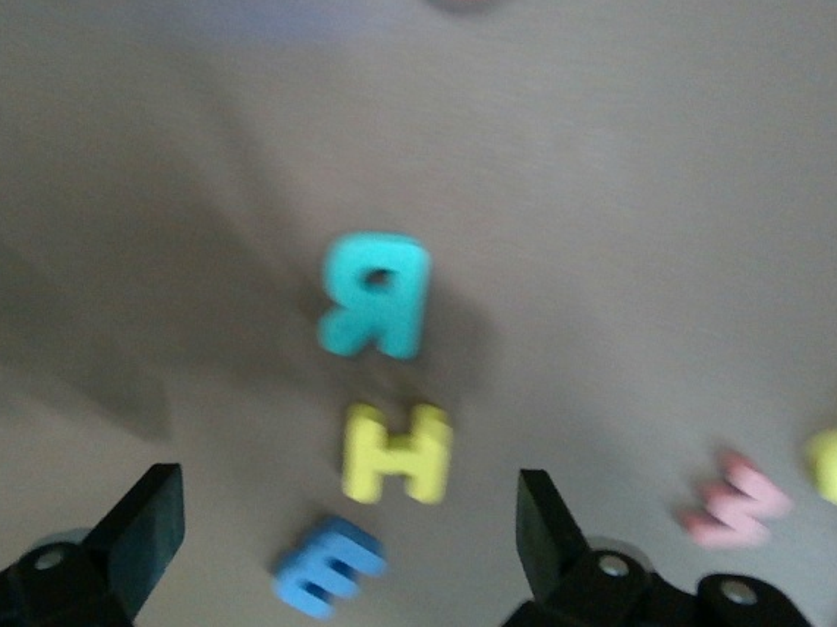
The gripper-frame move from the fingertips to the teal letter at pixel (374,271) is 0.7 centimetres to the right, 6.5 centimetres up and 0.1 centimetres back.
